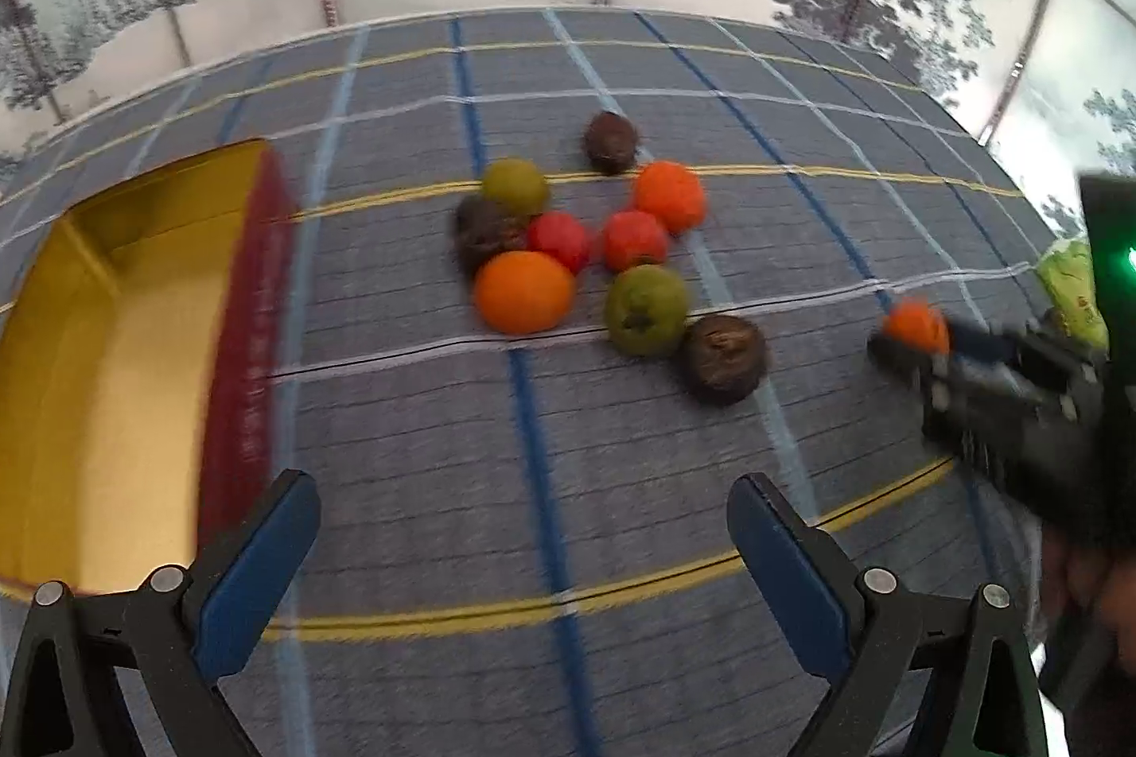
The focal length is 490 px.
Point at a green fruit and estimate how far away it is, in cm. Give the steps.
Pixel: (646, 308)
Endpoints: (646, 264), (646, 356)
Span in the image = 356 - 264 = 92 px
Real span ~ 3.7 cm
Depth = focal length * real span / span in the image = 490 * 3.7 / 92 = 19.7 cm
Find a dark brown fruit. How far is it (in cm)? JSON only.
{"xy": [610, 140], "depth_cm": 26.2}
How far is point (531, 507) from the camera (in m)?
0.167
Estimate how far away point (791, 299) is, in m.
0.224
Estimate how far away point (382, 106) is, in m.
0.333
